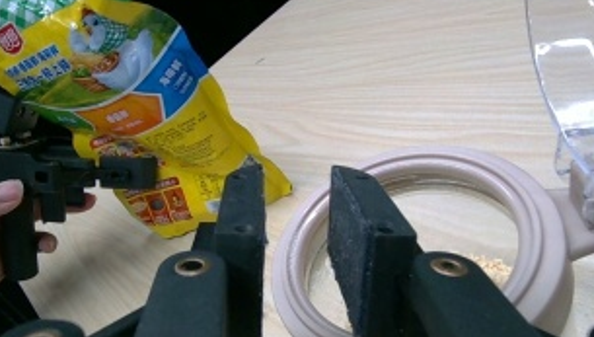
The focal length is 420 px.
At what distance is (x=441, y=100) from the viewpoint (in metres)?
0.33

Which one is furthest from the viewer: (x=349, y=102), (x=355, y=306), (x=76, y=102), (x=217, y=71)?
(x=217, y=71)

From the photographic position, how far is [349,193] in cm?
9.1

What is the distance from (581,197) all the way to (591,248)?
0.01m

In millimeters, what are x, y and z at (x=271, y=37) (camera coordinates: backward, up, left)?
(-600, 185, 37)

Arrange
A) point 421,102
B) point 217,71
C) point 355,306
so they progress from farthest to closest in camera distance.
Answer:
point 217,71 → point 421,102 → point 355,306

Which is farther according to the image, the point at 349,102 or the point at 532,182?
the point at 349,102

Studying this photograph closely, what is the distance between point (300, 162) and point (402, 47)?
16.3 cm

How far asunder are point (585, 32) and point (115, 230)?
37.7 cm

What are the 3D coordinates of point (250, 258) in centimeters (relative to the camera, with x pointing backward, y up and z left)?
(-7.4, -1.6, 0.8)

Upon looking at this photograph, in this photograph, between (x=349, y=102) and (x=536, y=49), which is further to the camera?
(x=349, y=102)

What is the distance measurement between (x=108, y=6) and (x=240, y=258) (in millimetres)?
206

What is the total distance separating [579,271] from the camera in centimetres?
19.1

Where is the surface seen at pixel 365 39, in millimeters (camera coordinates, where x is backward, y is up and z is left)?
(-462, 137, -72)

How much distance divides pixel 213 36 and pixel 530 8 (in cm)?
130.3

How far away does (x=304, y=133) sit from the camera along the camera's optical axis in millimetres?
372

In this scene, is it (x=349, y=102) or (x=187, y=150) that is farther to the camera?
(x=349, y=102)

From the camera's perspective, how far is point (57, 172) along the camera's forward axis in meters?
0.28

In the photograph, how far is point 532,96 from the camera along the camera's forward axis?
11.27 inches

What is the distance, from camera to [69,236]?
0.41 m

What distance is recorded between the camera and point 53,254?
401 millimetres

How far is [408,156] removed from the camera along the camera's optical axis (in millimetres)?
145

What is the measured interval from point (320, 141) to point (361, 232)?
0.907 feet
